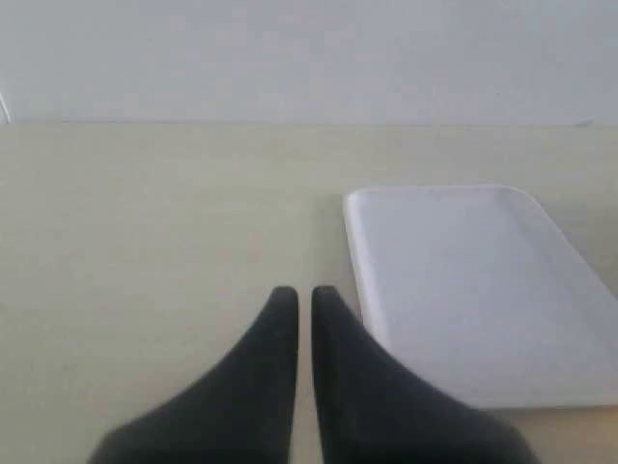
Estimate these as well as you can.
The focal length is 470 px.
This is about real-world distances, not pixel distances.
The segment joining pixel (x=449, y=336) and pixel (x=586, y=39) has a length of 46.7 cm.
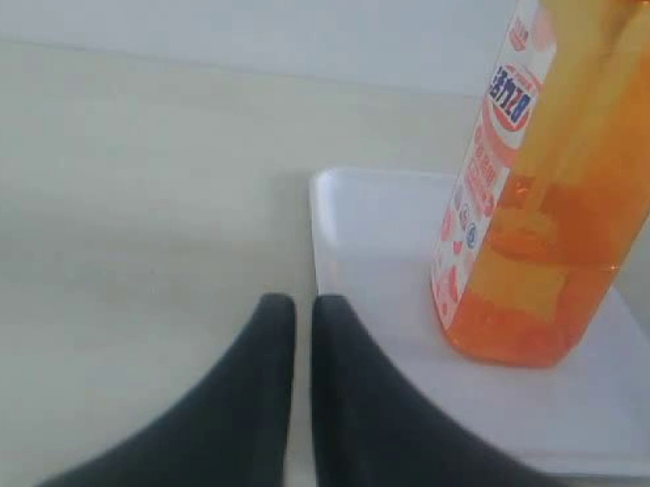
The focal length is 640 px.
The segment joining pixel (x=50, y=110) and pixel (x=8, y=50) has a length of 13.6 cm.
